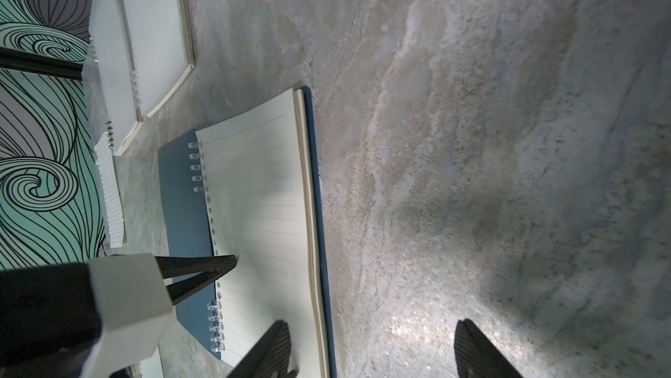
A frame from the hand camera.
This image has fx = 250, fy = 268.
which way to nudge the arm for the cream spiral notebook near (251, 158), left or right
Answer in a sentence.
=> That's left.
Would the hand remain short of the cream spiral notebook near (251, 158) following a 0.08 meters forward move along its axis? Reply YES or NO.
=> YES
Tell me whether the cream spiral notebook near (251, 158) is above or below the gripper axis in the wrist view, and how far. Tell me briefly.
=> 0.019 meters up.
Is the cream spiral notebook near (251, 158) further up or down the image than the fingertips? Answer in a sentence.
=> In the image, the cream spiral notebook near (251, 158) appears further up.
